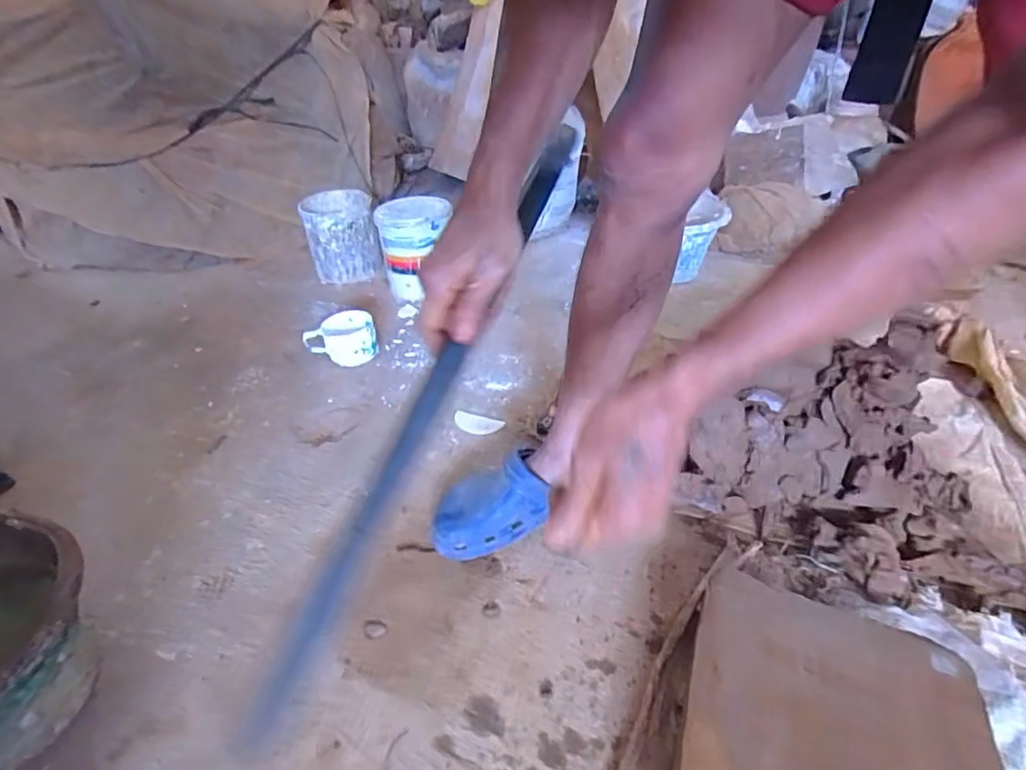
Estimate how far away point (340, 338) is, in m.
1.049
